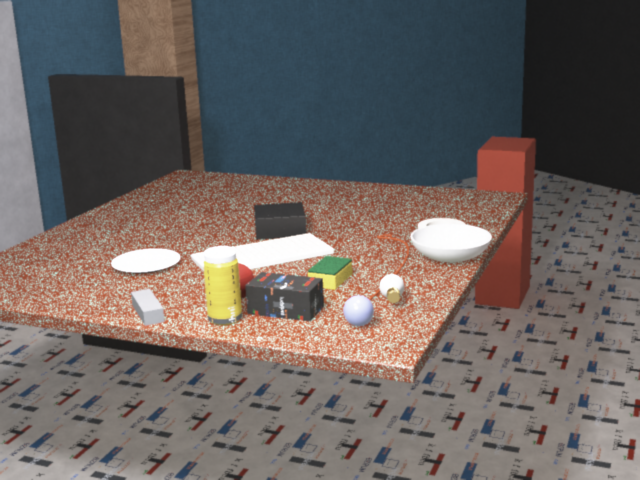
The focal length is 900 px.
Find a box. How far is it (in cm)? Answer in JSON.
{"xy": [279, 220], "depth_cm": 217.6}
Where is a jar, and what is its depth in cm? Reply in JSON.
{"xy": [222, 285], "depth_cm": 167.0}
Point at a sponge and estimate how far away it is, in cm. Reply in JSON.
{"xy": [332, 271], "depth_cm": 185.3}
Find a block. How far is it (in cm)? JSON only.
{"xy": [147, 307], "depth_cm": 172.5}
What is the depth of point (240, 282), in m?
1.782
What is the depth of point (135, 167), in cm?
304.2
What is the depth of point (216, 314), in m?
1.691
